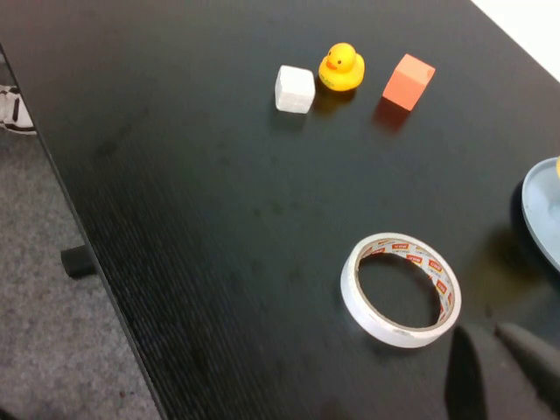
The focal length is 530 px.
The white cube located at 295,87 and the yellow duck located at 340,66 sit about 58 mm from each other.
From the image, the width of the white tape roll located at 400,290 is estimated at 86 mm.
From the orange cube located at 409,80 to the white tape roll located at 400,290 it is 218 mm.
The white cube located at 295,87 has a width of 37 mm.
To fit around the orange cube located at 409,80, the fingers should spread 34 mm.
